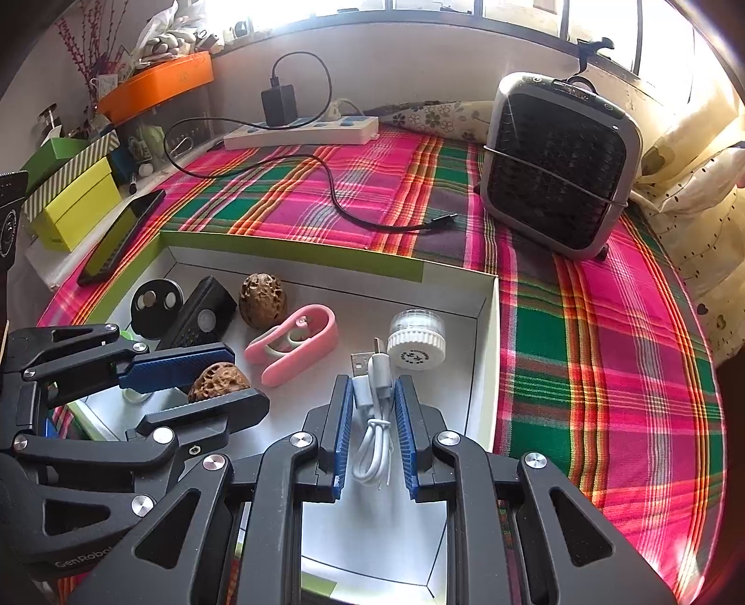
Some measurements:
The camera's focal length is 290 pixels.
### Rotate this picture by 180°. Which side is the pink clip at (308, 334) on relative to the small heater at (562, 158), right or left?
Right.

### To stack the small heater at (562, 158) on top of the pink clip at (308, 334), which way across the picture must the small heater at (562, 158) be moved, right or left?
Left.

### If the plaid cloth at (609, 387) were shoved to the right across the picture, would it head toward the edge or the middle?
The edge.

